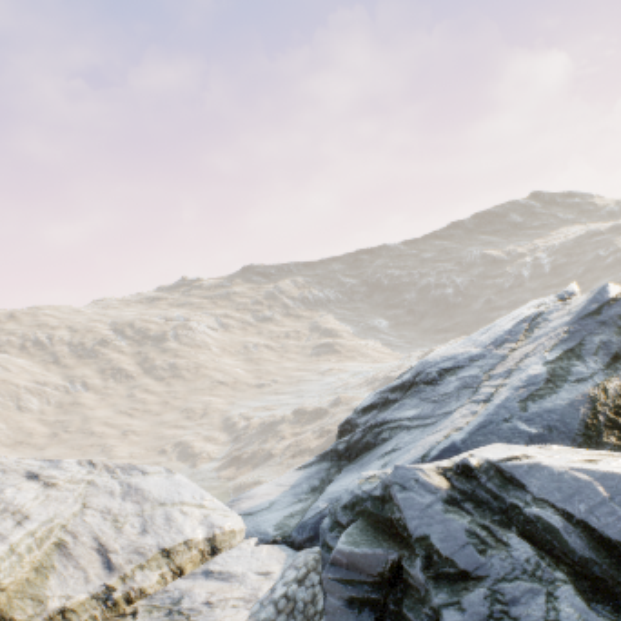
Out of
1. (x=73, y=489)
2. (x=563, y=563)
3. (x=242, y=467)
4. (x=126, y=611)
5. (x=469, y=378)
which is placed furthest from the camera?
(x=242, y=467)

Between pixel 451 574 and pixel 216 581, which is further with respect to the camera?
pixel 216 581

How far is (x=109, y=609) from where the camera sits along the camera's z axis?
1175 cm

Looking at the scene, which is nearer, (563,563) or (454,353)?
(563,563)

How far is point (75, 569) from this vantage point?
12873 mm

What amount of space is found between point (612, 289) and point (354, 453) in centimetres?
913

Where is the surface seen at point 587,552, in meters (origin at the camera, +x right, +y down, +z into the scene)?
(3.60, 3.17, 6.73)

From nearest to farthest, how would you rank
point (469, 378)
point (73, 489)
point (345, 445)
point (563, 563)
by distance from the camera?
1. point (563, 563)
2. point (469, 378)
3. point (73, 489)
4. point (345, 445)

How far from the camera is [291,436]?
249 feet

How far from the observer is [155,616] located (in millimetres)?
10904

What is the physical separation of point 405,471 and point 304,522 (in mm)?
4906

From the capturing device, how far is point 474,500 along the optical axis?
7999mm

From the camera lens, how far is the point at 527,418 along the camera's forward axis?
11004 millimetres

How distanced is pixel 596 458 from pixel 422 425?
5967mm

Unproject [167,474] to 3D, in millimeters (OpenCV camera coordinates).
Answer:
(-4146, 5055, 17480)

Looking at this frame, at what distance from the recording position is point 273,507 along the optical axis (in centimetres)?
1681

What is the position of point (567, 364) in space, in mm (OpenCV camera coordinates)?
(5727, 1241, 12198)

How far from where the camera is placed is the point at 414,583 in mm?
7527

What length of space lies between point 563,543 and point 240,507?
42.4 ft

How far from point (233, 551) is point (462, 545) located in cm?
725

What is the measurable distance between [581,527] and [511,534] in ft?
3.10

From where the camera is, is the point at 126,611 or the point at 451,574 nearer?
the point at 451,574

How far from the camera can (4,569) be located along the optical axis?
12257 mm
